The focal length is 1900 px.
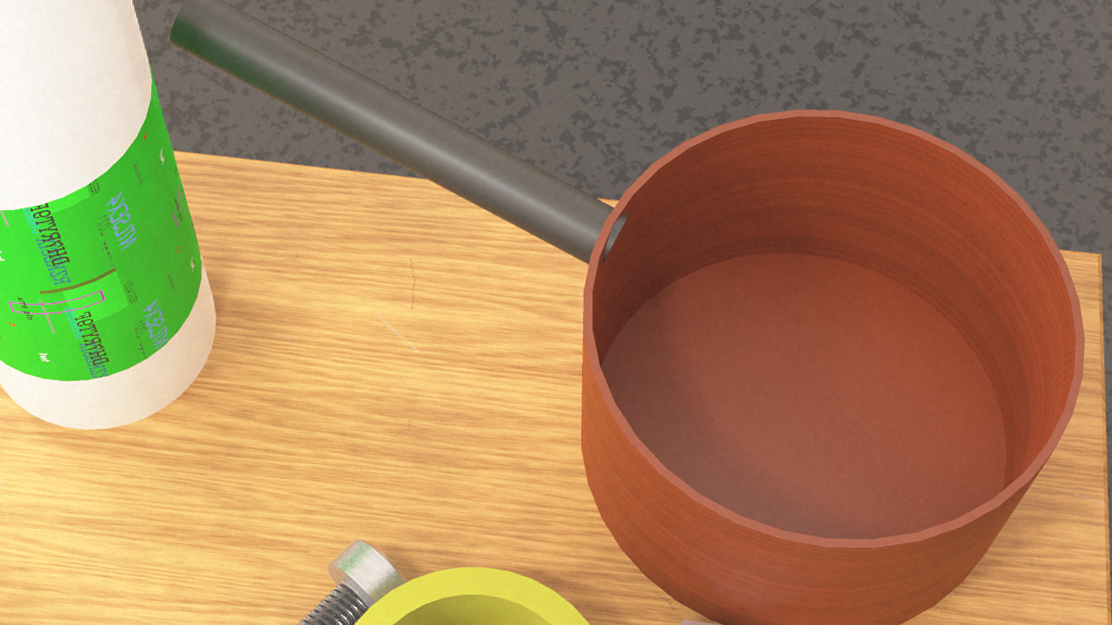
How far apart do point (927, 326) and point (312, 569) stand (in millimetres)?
256

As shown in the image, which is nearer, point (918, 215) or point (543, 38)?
point (918, 215)

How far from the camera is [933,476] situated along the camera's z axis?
0.715 metres

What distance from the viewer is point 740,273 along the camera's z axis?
29.79 inches

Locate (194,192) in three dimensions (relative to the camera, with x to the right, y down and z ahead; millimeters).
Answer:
(-147, -49, 774)

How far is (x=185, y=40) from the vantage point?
26.25 inches

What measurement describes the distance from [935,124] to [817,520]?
1032 mm

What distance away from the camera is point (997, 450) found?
2.365 feet

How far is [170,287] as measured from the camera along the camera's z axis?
26.54 inches

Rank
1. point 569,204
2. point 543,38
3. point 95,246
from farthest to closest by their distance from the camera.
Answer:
point 543,38 > point 569,204 > point 95,246

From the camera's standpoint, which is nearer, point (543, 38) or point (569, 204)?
point (569, 204)

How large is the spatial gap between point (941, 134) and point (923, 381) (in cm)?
97.8

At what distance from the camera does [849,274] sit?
29.82 inches

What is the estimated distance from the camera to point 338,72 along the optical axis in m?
0.664

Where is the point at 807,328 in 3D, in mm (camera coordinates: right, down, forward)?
(99, 6, 745)

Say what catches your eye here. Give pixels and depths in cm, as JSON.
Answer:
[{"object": "pot", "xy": [768, 338], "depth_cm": 74.2}]

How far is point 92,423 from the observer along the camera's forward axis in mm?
717

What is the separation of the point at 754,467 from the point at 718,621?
6.2cm
